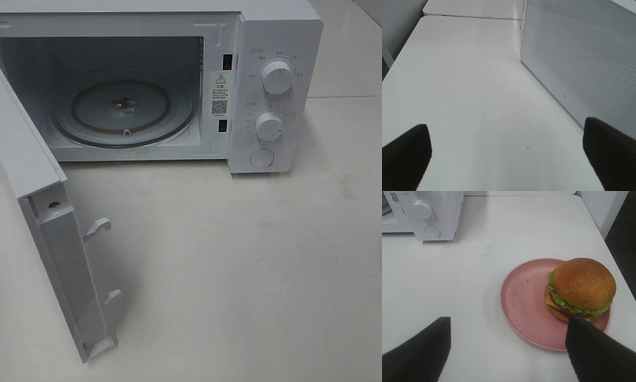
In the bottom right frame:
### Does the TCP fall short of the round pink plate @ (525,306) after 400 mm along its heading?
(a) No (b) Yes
a

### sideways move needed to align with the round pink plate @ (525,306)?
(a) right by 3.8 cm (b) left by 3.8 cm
a

